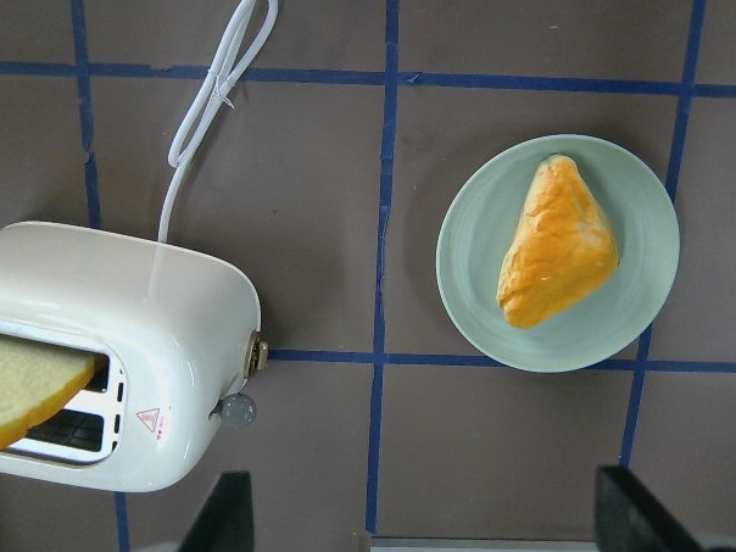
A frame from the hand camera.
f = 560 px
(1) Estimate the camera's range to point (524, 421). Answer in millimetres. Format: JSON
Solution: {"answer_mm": 523}
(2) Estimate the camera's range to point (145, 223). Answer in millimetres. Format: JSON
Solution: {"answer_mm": 484}
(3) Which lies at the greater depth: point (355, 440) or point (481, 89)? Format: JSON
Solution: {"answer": "point (355, 440)"}
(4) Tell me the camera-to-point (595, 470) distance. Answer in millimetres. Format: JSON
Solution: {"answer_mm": 536}
